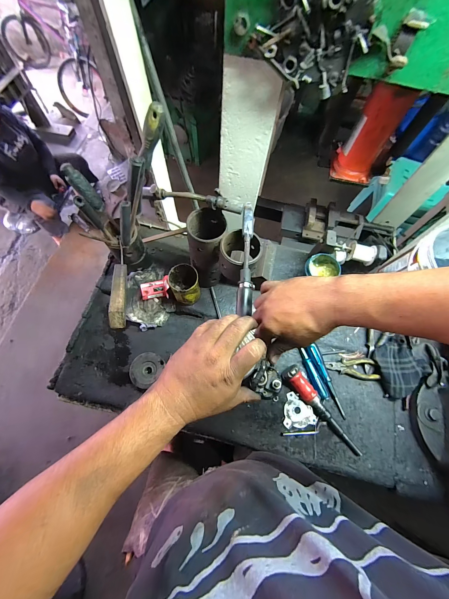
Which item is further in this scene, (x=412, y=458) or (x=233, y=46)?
(x=412, y=458)

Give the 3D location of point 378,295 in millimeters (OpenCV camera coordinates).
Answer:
(166, -5, 262)

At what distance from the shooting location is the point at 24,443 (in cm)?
127.6

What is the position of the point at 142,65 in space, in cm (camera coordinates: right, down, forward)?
(-13.1, -37.0, 38.4)

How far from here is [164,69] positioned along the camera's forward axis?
1705mm

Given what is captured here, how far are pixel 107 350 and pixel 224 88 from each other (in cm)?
69.1

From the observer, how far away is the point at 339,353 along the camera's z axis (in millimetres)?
670

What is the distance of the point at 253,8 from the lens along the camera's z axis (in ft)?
1.298

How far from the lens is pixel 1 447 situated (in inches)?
47.63

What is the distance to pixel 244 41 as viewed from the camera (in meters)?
0.436

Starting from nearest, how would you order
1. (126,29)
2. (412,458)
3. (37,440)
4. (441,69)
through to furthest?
(126,29)
(441,69)
(412,458)
(37,440)

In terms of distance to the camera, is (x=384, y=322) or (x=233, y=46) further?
(x=233, y=46)

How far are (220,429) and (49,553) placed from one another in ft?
1.389

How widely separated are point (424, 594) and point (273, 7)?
0.701 m

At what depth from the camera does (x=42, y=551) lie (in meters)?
0.214

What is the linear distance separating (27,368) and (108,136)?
184.2 centimetres

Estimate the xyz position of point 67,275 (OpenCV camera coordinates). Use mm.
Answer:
(-1090, -165, 1684)

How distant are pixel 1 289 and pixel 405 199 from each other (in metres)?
2.609

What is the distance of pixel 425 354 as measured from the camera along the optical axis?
64.2 cm

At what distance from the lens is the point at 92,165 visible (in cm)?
220.9

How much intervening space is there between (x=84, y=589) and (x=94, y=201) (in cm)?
163.0

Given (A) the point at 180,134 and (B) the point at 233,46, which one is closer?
(B) the point at 233,46

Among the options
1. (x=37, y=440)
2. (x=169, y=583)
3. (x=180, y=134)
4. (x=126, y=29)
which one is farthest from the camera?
(x=180, y=134)
